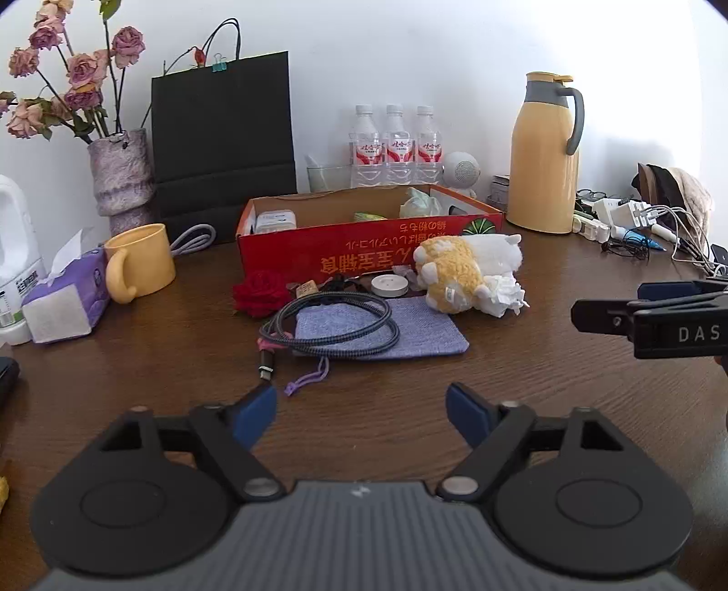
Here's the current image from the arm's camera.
> Estimate the true distance between the flat purple-grey fabric pouch seen at (405, 327) and the dark wooden table seen at (523, 387). Tell me briefly.
About 12.0 centimeters, straight-line.
> how far apart the point at (164, 333) and the point at (470, 151)
Tell me briefly.
Somewhere around 70.5 centimeters.
> distance camera the dark wooden table seen at (523, 387)
Answer in a sentence.
That's 23.3 centimeters.
> Tell me if the point at (247, 175) is nearer to the camera than 100 centimeters. Yes or no?
Yes.
> Do you think the flat purple-grey fabric pouch seen at (405, 327) or the point at (246, 24) is closer to the camera? Answer in a sentence.
The flat purple-grey fabric pouch seen at (405, 327) is in front.
> How far away does the point at (603, 126) sit from the point where this was shot? Tell me briefly.
70.3 centimeters, roughly.
> Which has the larger depth value, the point at (470, 151) or the point at (164, 333)? Answer in a sentence.
The point at (470, 151) is farther.
> What's the spatial distance between the point at (247, 175) and the point at (286, 343)? Tell me briefly.
39.8 centimeters or so.
